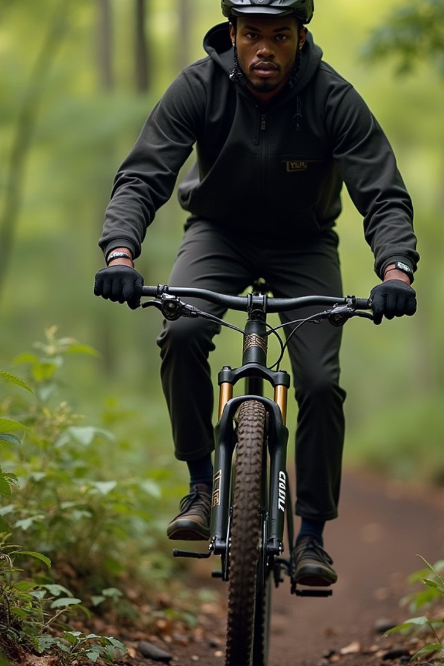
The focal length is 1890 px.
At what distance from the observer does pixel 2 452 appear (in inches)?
400

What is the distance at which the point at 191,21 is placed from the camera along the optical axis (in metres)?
48.7

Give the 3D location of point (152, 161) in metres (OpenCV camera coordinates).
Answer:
(-0.30, -0.73, 8.11)

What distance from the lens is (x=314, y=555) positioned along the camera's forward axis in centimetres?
810

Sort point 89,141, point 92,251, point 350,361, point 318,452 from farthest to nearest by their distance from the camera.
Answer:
point 350,361 → point 92,251 → point 89,141 → point 318,452

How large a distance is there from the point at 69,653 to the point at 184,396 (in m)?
1.37

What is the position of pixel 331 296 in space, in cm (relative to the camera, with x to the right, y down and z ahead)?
(48, -16, 822)

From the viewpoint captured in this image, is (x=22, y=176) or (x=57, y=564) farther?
(x=22, y=176)

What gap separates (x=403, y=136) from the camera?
46.4 metres

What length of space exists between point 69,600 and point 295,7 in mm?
2636

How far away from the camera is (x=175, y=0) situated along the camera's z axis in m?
48.2

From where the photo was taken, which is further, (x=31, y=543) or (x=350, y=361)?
(x=350, y=361)

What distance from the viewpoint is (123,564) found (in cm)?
1035

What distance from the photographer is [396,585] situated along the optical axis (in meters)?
14.4

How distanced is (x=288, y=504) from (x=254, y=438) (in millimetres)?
1259

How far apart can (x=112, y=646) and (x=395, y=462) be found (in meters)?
25.6

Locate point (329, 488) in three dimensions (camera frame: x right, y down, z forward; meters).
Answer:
(0.47, 0.68, 8.29)

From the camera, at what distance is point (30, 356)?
9553 mm

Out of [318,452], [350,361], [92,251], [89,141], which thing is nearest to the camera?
[318,452]

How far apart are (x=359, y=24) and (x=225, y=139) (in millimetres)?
39121

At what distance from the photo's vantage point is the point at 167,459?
17040 mm

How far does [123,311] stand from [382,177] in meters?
29.0

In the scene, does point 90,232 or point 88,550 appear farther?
point 90,232
